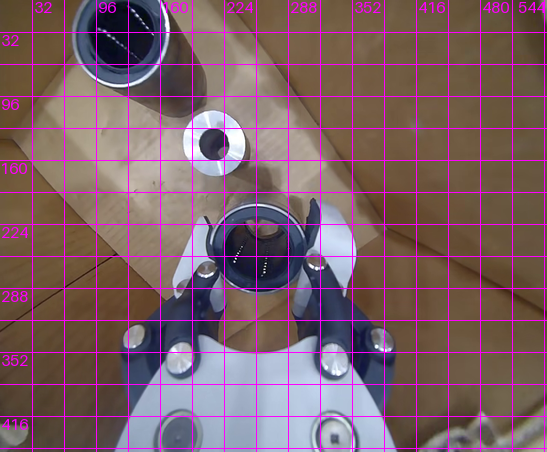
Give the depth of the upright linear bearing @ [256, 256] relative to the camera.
About 5.0 in.

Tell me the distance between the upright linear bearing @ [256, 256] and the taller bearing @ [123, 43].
Somewhere around 5.9 in.

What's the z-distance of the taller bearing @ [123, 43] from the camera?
Roughly 4.4 in.

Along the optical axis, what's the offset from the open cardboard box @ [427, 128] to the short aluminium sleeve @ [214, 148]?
Around 2.9 in, I think.

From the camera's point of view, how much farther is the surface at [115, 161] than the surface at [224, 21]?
Depth difference is 1.0 in.

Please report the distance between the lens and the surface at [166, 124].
The camera is 6.5 in from the surface at [166, 124].

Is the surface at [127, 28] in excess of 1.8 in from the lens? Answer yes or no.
Yes

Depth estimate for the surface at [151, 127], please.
About 6.5 in from the camera.

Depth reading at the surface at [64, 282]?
It's 5.5 in away.

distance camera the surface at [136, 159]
I'd estimate 6.7 in.

